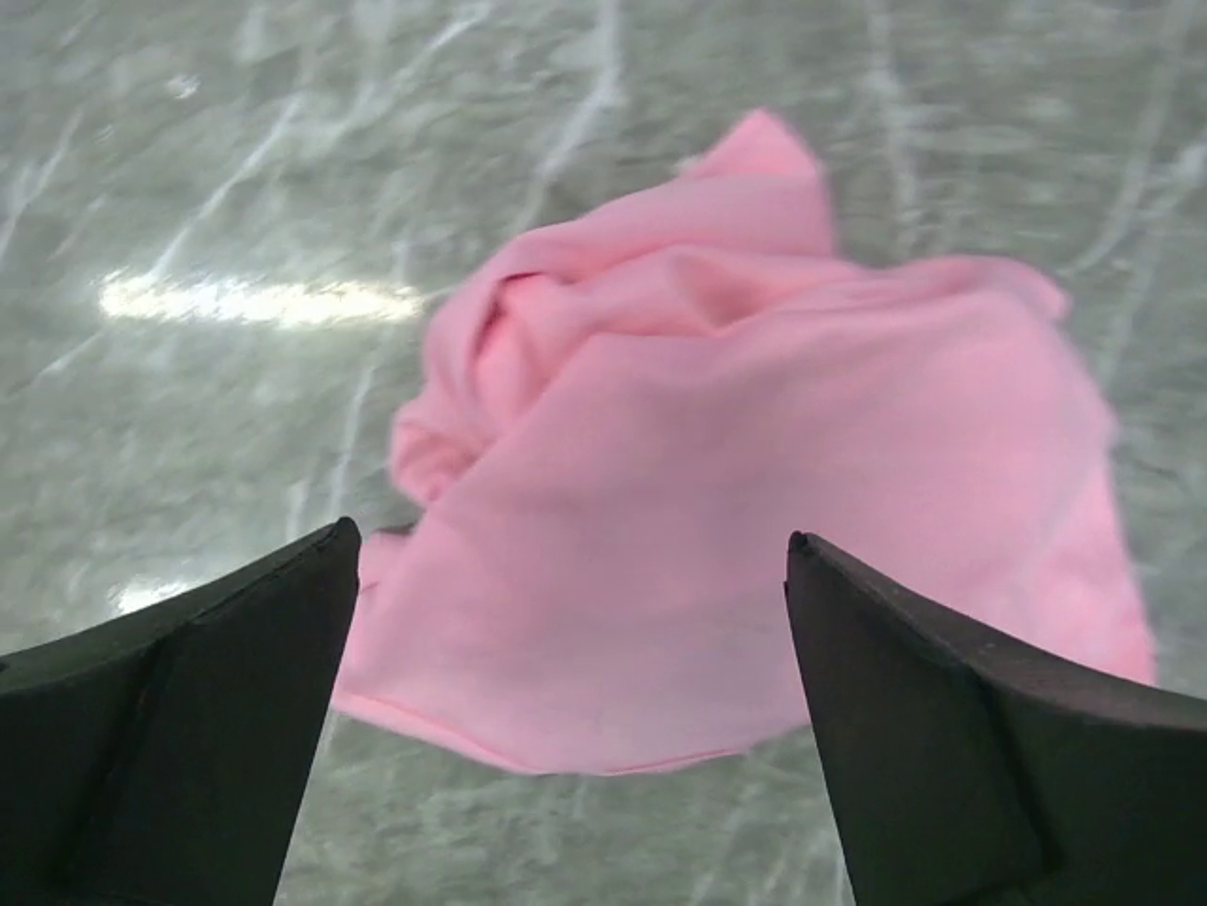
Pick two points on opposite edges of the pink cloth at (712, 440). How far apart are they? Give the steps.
Real size ≈ 24.9 cm
Edge pixels: (411, 496), (1085, 372)
Size in pixels = √((1085 - 411)² + (496 - 372)²) = 685 px
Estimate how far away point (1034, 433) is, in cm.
25.6
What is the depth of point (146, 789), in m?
0.081
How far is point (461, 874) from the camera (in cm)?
30.0
